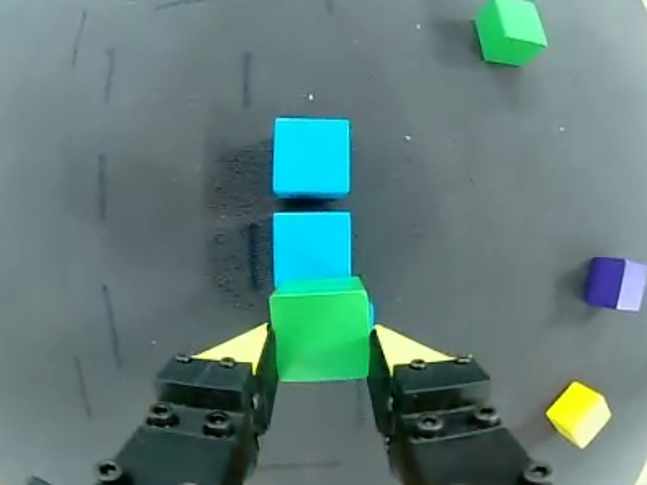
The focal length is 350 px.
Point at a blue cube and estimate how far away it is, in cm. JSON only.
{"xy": [312, 146], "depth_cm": 13.5}
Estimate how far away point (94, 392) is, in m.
0.147
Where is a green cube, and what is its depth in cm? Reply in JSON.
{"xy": [318, 315], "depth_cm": 10.1}
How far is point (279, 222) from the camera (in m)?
0.132
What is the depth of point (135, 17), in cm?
16.8
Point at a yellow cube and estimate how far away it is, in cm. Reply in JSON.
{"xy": [580, 412], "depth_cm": 13.5}
